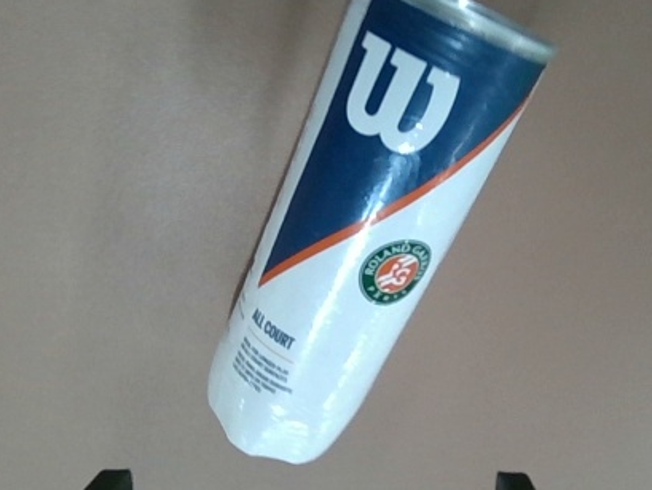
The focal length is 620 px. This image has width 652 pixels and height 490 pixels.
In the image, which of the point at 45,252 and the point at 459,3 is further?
the point at 45,252

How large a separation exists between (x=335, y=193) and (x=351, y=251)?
0.022 metres

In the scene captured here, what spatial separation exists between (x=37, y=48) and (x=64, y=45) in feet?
0.036

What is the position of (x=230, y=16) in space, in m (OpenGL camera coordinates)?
(-0.038, 0.091, -0.253)

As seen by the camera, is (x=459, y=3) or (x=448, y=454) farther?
(x=448, y=454)

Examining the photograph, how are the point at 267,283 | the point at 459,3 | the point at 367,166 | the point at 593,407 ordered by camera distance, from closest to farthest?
1. the point at 459,3
2. the point at 367,166
3. the point at 267,283
4. the point at 593,407

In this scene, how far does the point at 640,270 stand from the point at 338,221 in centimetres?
18.8

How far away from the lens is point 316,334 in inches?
9.52

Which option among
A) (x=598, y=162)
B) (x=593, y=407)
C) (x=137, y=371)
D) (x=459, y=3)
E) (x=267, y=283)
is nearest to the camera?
(x=459, y=3)

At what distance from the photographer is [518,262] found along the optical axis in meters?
0.312

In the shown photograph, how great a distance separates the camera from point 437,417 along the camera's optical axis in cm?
36.2

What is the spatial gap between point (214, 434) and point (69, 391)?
0.084 meters

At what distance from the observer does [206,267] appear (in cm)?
30.7

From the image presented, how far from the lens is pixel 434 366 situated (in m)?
0.343

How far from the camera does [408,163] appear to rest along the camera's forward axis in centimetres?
20.7

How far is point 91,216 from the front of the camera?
29.2cm

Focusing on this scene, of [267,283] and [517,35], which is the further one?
[267,283]

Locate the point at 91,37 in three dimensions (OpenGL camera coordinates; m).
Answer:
(-0.094, 0.083, -0.255)

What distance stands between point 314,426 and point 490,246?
0.407 ft

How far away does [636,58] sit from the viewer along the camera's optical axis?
0.870ft

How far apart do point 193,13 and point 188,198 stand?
0.081 metres

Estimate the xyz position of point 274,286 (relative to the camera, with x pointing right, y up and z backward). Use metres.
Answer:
(-0.020, -0.016, -0.243)

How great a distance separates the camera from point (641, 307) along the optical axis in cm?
32.9
